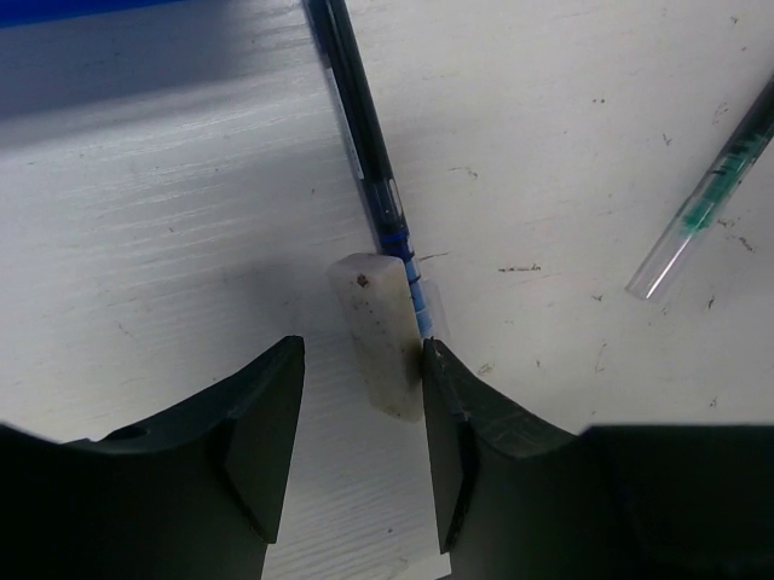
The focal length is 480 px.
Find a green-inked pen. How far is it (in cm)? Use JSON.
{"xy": [754, 133], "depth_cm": 16.0}
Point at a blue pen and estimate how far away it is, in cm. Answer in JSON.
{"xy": [329, 18], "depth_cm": 11.9}
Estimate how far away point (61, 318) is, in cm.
13.4
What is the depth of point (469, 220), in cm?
15.3
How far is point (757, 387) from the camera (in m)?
0.220
